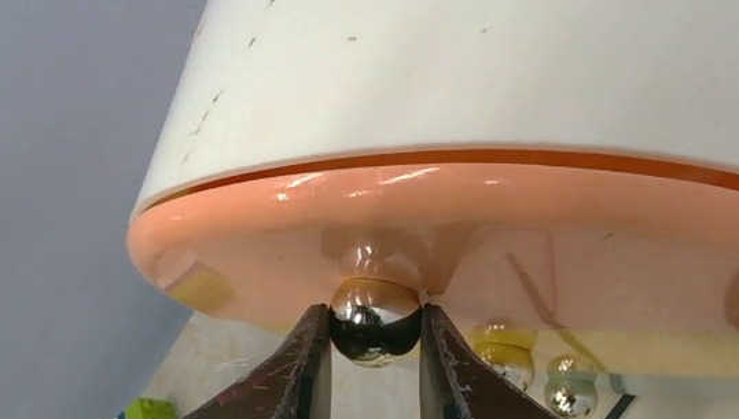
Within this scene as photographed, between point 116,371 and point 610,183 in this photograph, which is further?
point 116,371

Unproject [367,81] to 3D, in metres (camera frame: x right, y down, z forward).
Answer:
(0.000, -0.024, 0.112)

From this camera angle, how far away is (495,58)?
0.339 feet

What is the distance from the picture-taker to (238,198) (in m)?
0.12

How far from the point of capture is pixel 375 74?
4.40 inches

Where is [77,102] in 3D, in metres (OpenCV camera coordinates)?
(-0.216, -0.079, 0.453)

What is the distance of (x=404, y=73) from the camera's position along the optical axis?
4.30 inches

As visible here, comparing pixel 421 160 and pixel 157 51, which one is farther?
pixel 157 51

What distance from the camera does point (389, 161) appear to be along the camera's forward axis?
0.345ft

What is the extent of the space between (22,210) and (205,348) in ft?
0.57

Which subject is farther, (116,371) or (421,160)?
(116,371)

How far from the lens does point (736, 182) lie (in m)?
0.09

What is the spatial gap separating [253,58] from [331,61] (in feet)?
0.07

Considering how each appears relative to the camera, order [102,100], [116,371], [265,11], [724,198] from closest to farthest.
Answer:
[724,198] → [265,11] → [102,100] → [116,371]

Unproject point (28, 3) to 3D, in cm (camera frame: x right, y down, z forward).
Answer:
(-22.7, -13.7, 40.9)

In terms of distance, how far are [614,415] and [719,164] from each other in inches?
9.35

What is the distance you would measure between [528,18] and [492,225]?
0.122 feet

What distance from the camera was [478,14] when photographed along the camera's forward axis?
108 millimetres

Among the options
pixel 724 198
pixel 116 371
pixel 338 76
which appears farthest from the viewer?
pixel 116 371

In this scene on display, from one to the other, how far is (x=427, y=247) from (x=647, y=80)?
49 millimetres

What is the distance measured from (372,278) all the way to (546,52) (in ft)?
0.20

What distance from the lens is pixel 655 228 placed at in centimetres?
9.6

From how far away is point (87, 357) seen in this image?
0.55 m
